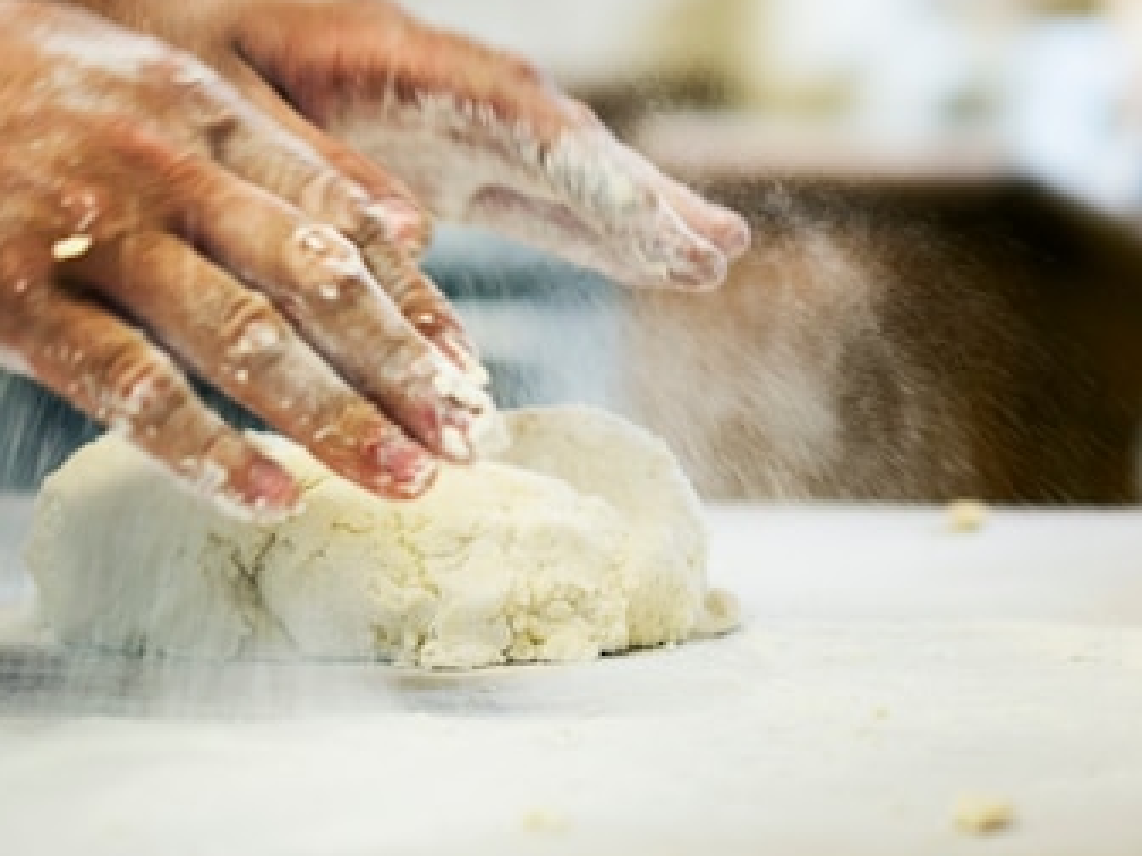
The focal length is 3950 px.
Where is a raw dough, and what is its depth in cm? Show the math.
Position in the image: (389, 565)
Edge pixels: (28, 565), (701, 545)
Size in the image = √((701 - 28)² + (565 - 545)²) = 673 px
Real size ≈ 16.5 cm
Distance = focal length · real size / size in the image = 3950 · 16.5 / 673 = 96.8 cm
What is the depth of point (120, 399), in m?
0.889
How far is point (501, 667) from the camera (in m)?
0.954
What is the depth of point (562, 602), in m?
0.961
